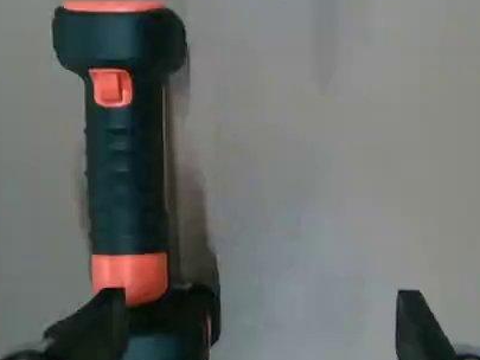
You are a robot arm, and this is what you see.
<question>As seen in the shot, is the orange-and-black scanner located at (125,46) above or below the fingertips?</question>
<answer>Above.</answer>
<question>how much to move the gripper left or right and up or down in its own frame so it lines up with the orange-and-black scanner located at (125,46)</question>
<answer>53 millimeters left, 85 millimeters up.</answer>
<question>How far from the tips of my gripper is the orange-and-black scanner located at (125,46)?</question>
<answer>Approximately 103 millimeters.</answer>
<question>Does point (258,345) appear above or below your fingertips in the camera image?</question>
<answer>Below.</answer>
